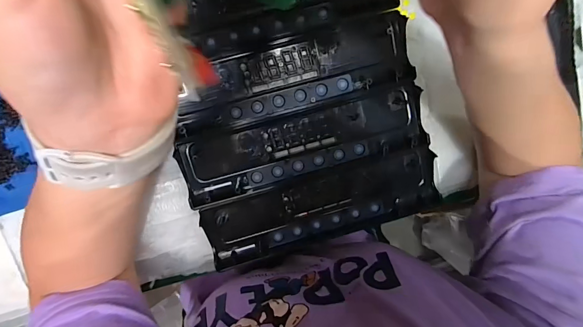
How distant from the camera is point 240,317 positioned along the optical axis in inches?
10.39

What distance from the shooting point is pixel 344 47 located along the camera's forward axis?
1.064ft

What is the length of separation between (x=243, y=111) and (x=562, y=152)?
282mm

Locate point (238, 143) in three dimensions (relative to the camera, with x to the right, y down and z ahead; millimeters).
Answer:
(-53, -20, 333)

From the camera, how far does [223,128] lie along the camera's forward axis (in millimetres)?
328

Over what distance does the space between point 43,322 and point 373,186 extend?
12.05 inches

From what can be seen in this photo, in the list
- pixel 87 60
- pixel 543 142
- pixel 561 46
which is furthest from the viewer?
pixel 561 46

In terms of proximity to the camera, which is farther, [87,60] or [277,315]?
[277,315]

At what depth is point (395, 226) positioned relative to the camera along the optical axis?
1.247 meters

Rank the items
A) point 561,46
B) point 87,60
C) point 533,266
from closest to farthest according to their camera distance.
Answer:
point 87,60
point 533,266
point 561,46

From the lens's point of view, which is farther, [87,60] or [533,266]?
[533,266]

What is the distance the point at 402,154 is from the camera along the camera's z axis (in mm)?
351

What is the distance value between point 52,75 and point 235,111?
0.227m

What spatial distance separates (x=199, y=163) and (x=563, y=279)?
306mm

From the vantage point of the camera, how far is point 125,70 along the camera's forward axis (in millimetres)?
122

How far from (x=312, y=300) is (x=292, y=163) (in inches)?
5.31

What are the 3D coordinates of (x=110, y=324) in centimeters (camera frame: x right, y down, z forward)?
(-13.4, 12.0, 24.6)

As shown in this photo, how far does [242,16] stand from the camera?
1.004 feet

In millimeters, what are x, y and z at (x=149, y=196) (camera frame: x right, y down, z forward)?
(-144, 33, 336)

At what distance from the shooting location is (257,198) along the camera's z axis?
34.9cm

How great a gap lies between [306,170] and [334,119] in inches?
2.35

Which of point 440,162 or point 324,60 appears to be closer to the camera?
point 324,60

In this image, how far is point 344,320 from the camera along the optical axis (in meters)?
0.240
